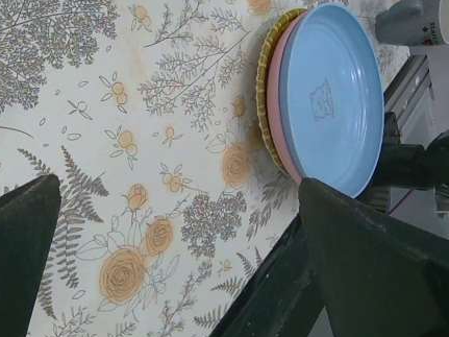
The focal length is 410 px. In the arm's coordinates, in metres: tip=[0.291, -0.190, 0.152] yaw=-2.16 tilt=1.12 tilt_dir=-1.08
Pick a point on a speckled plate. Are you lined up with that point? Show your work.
Speckled plate: at (279, 27)
Where the gripper would land if it went straight down: (25, 171)
Error right in the image ≈ 0.225 m
Error up in the image ≈ 0.129 m
Image right, in the arm's axes = (cos(yaw), sin(yaw)) = (cos(-2.16), sin(-2.16)) = (-0.556, -0.831)
Image up, in the arm's axes = (-sin(yaw), cos(yaw)) = (0.831, -0.556)
Move = error right * image right + error up * image up = 0.225 * (-0.556, -0.831) + 0.129 * (0.831, -0.556) = (-0.018, -0.259) m
Target = tip + move = (0.291, -0.190) + (-0.018, -0.259) = (0.273, -0.449) m
Length of the move = sqrt((-0.018)^2 + (-0.259)^2) = 0.260 m
Lined up (within 0.02 m)? 0.260 >= 0.02, so no
